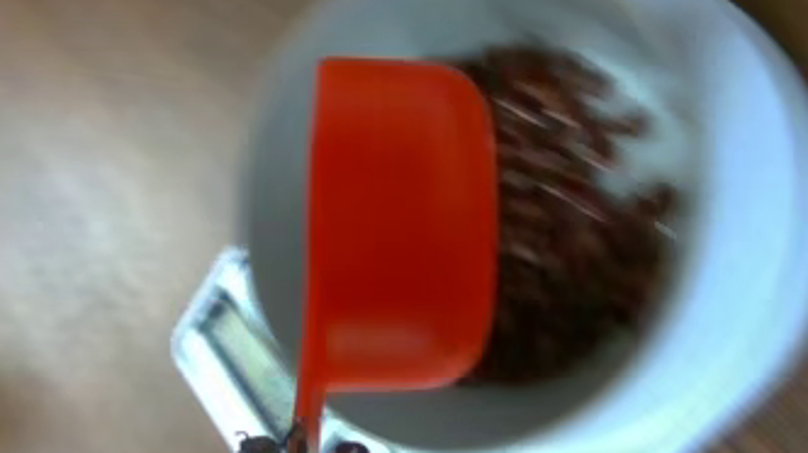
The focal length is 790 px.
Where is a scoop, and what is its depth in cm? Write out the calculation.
Position in the image: (405, 176)
Endpoints: (306, 253), (496, 264)
Size in pixels = √((496 - 306)² + (264 - 253)²) = 190 px
Physical size ≈ 2.6 cm
Depth = focal length · physical size / size in pixels = 790 · 2.6 / 190 = 10.8 cm
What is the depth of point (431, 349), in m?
0.104
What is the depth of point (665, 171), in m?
0.197
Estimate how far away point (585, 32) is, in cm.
20.3
